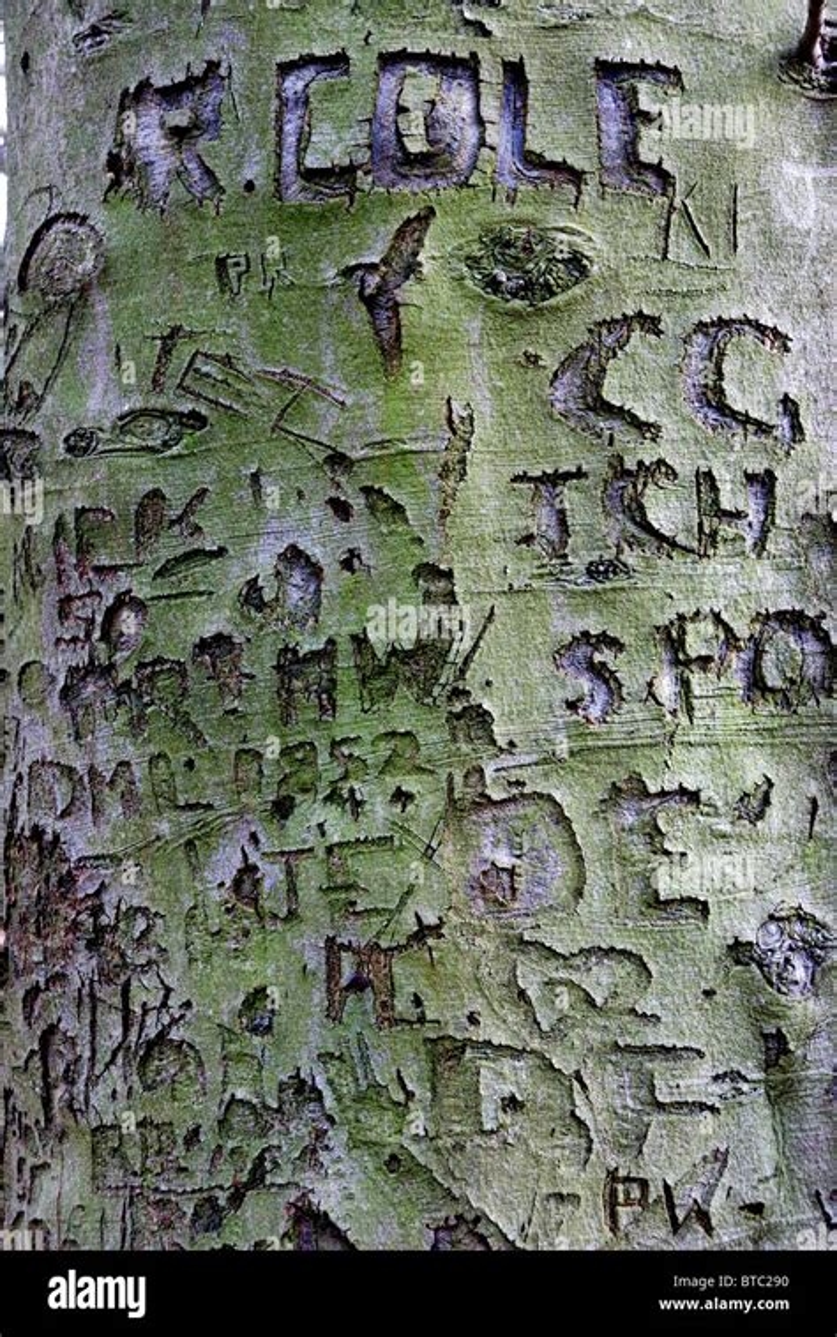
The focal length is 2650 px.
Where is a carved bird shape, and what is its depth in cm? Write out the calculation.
Position in the image: (391, 283)
Edges: (387, 373), (419, 211)
Apparent size = √((419 - 387)² + (373 - 211)²) = 165 px
Actual size ≈ 9.8 cm
Depth = focal length · actual size / apparent size = 2650 · 9.8 / 165 = 157.4 cm
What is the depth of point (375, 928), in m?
1.514
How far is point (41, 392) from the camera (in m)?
1.657
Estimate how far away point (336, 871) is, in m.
1.522
